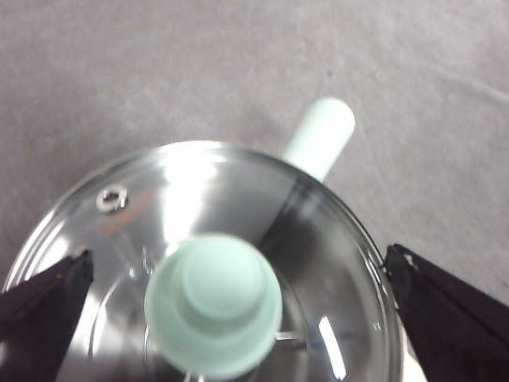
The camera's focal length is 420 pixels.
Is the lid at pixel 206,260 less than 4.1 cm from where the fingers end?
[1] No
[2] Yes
[2] Yes

